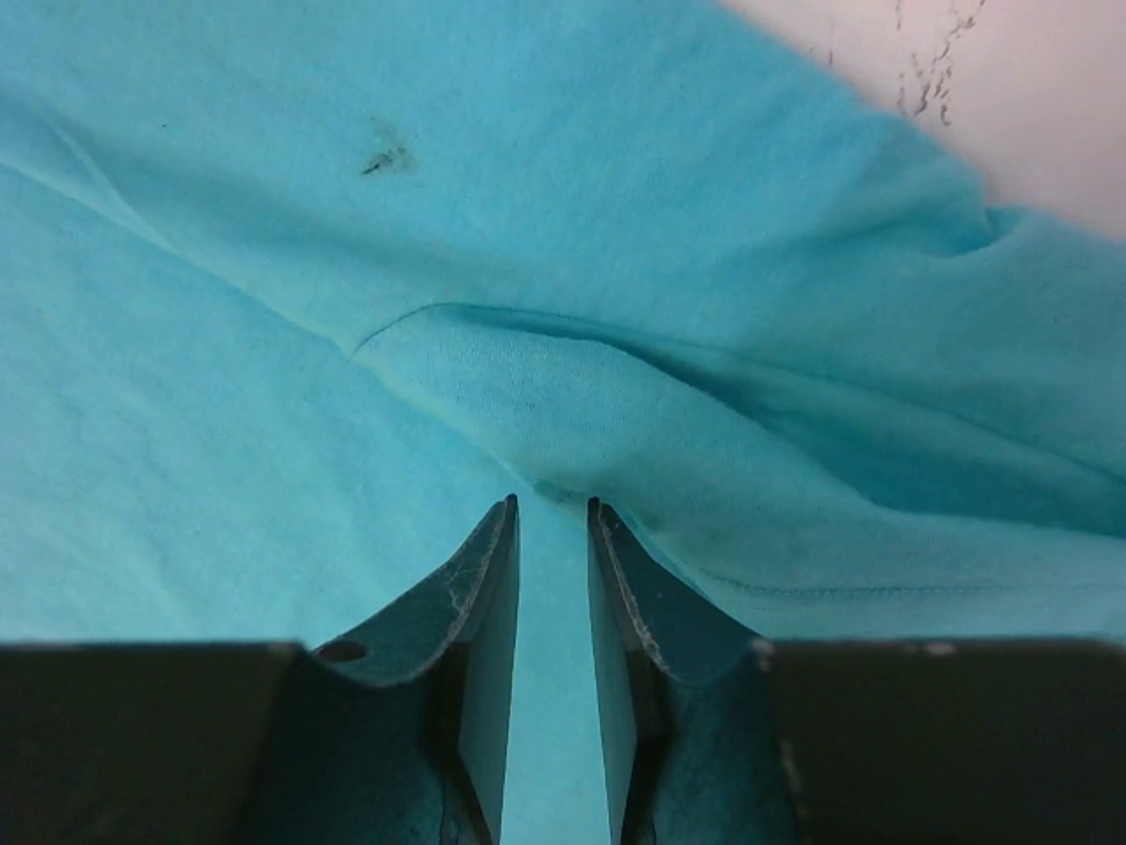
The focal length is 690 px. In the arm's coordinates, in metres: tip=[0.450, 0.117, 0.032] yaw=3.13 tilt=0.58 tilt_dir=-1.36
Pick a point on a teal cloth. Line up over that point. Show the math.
Teal cloth: at (358, 271)
Going straight down, the gripper lands at: (557, 501)
Offset right in the image ≈ -0.045 m
Offset up in the image ≈ 0.051 m
Image right, in the arm's axes = (cos(yaw), sin(yaw)) = (cos(3.13), sin(3.13)) = (-1.000, 0.012)
Image up, in the arm's axes = (-sin(yaw), cos(yaw)) = (-0.012, -1.000)
Move = offset right · image right + offset up · image up = -0.045 · (-1.000, 0.012) + 0.051 · (-0.012, -1.000) = (0.044, -0.052) m
New position = tip + move = (0.450, 0.117) + (0.044, -0.052) = (0.494, 0.065) m
Length of the move = √(0.044² + (-0.052)²) = 0.068 m
Lined up before the move (within 0.02 m)? 0.068 ≥ 0.02, so no
